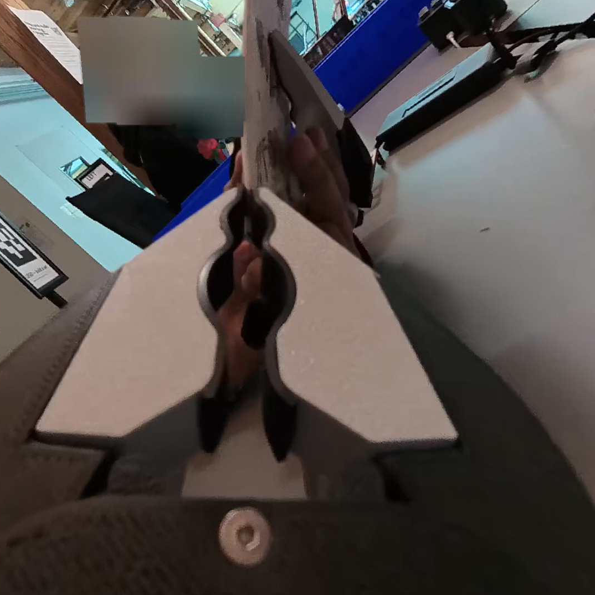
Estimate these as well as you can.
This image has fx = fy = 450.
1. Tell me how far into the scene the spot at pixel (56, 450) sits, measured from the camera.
6.3 cm
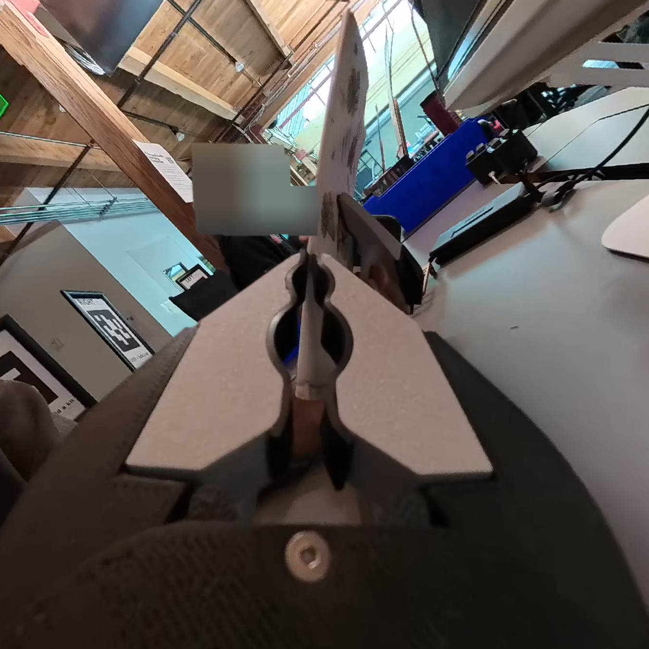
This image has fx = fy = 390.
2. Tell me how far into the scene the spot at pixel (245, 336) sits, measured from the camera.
9.2 cm
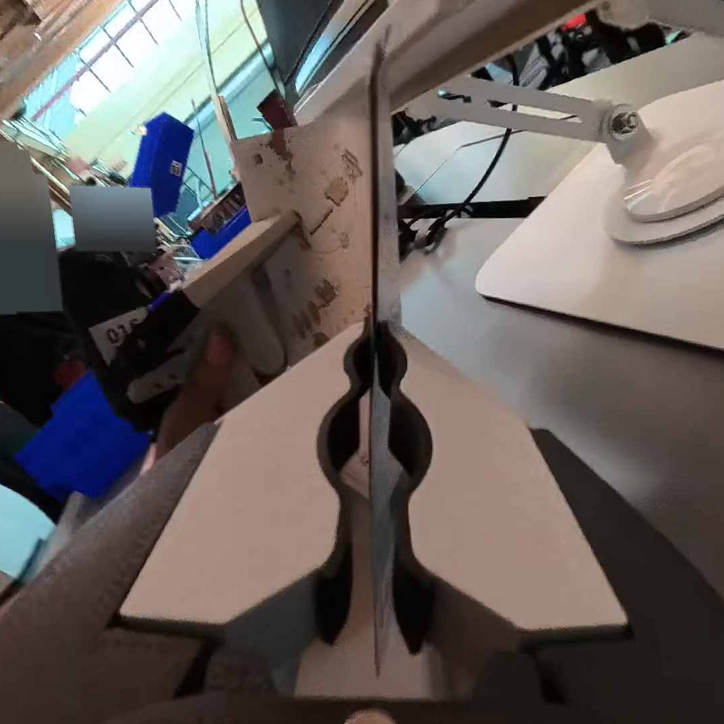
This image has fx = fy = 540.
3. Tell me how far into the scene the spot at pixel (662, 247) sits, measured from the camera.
23.1 cm
